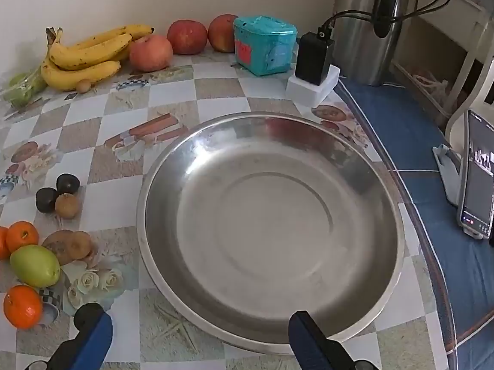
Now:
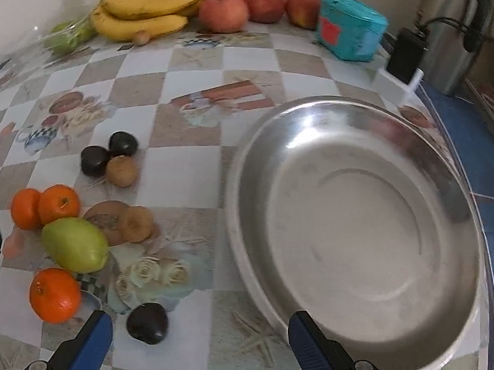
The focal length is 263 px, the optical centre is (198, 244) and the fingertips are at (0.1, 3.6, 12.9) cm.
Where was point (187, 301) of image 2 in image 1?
[120, 300]
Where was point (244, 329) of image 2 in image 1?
[165, 318]
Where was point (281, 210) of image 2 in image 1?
[190, 220]
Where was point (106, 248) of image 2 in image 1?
[58, 266]
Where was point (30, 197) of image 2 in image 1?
[0, 233]
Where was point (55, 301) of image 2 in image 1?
[24, 310]
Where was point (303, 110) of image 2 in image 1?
[206, 132]
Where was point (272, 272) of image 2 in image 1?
[183, 270]
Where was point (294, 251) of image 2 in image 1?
[203, 251]
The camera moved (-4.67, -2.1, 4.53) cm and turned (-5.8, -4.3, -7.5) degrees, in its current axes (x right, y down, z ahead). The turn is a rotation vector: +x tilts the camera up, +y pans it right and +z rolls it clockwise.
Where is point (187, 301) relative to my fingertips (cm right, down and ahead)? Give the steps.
Same point in image 1: (120, 300)
Lens distortion: too large to triangulate
Depth by eye ≈ 17.5 cm
Right of the camera = (x − centre x) × depth / focal length = (187 − 198) × 17.5 / 263 = -0.7 cm
Down from the camera = (y − centre y) × depth / focal length = (301 − 244) × 17.5 / 263 = 3.8 cm
Offset = (right, down, depth) − fingertips = (-0.7, 3.8, 17.5) − (0.1, 3.6, 12.9) = (-0.8, 0.2, 4.6) cm
Between the fingers? no
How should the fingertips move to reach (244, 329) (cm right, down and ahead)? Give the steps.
Same point in image 1: (165, 318)
Lens distortion: small
Corrected for the turn = (165, 318) rotated by (5.8, 4.3, 7.5) degrees = (178, 286)
Shift in x = 178 − 244 = -66 px
Pixels from centre = 178 − 198 = -20 px
Depth = (focal length × move right − pixels from centre × move ahead) / shift = (263 × (-4.67) − (-20) × 4.53) / (-66) = (-1228.21 − (-90.6)) / (-66) = -1137.61 / (-66) = 17.2 cm
Right of the camera ≈ 3.1 cm
Down from the camera ≈ 5.9 cm
Offset = (right, down, depth) − fingertips = (3.1, 5.9, 17.2) − (0.1, 3.6, 12.9) = (3.0, 2.3, 4.3) cm
Between the fingers? no
